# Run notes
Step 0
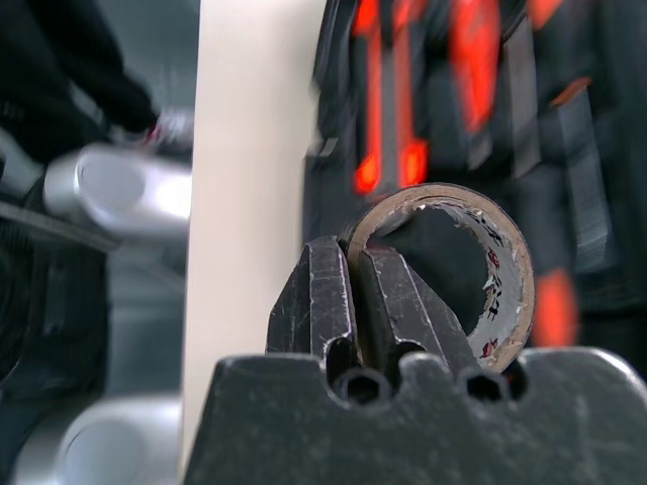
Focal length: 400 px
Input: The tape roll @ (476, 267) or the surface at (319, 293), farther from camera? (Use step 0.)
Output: The tape roll @ (476, 267)
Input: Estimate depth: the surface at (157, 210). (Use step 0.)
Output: 46.6 centimetres
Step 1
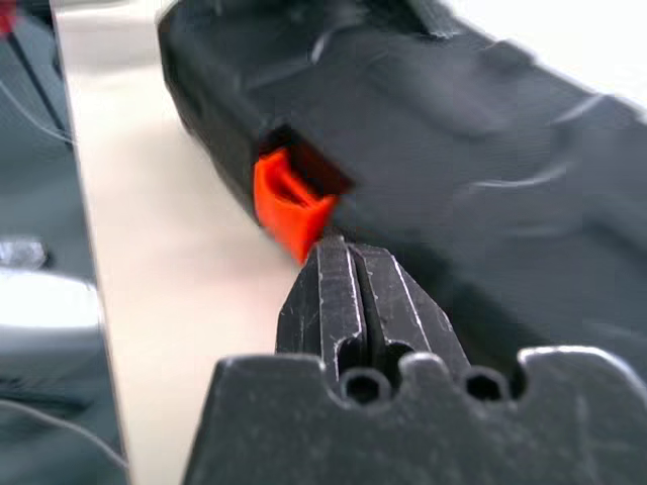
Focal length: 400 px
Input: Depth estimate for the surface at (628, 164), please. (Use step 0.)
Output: 16.7 centimetres
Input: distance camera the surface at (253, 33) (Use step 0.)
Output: 23.8 centimetres
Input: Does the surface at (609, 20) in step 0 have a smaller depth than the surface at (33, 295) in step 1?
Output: Yes
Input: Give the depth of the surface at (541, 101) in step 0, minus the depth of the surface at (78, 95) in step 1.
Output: -4.0 centimetres
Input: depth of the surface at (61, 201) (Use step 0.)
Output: 45.2 centimetres
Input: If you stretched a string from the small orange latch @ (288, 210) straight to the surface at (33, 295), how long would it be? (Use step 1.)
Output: 30.6 centimetres
